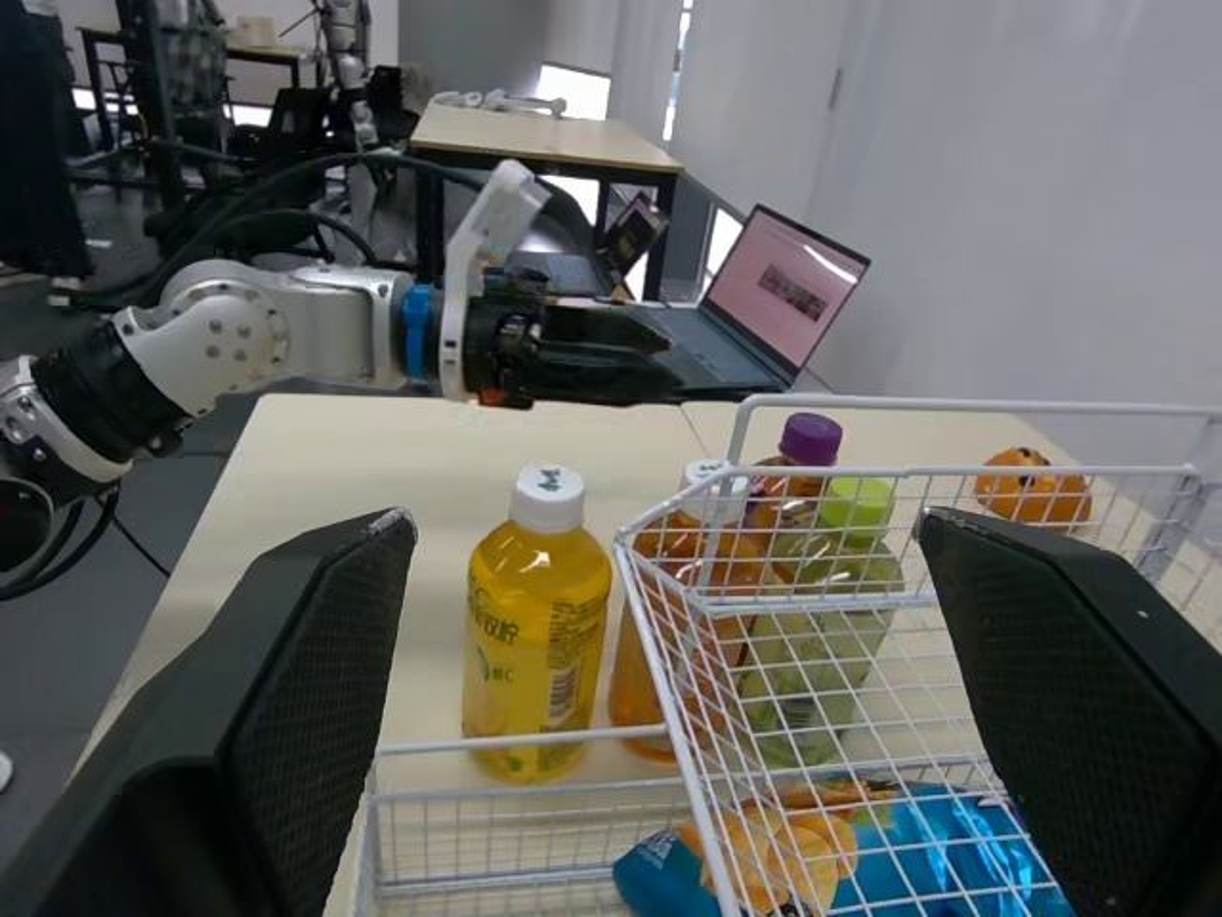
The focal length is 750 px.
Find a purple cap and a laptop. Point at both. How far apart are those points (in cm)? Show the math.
Purple cap: pixel (812, 438), depth ≈ 35.7 cm
Laptop: pixel (783, 285), depth ≈ 114.4 cm
Gap across the image ≈ 30.9 cm
Depth gap = 114.4 - 35.7 = 78.7 cm
Distance = √(gap across the image² + depth gap²) = √(30.9² + 78.7²) = 84.5 cm
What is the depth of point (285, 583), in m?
0.07
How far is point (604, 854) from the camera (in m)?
0.32
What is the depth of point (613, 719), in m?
0.39
